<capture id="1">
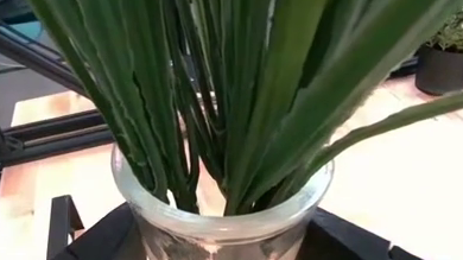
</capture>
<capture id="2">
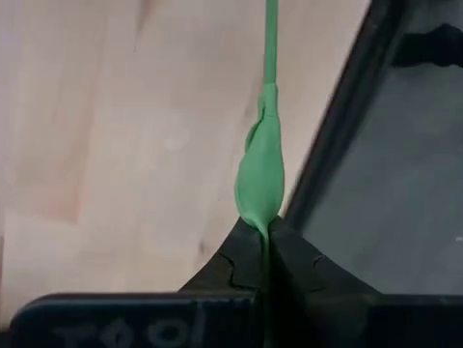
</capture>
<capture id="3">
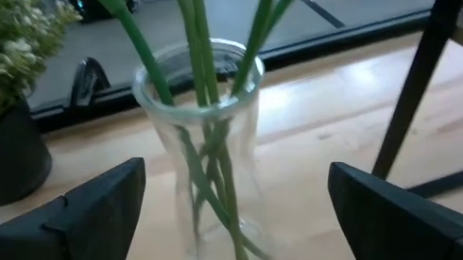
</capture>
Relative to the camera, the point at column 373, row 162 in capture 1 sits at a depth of 51cm.
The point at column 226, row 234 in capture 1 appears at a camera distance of 7cm.
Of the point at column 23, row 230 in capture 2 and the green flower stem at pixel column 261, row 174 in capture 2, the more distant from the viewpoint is the point at column 23, row 230 in capture 2.
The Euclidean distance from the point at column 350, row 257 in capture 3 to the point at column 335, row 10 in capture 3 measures 240cm.
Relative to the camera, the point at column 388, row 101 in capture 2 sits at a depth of 106cm.
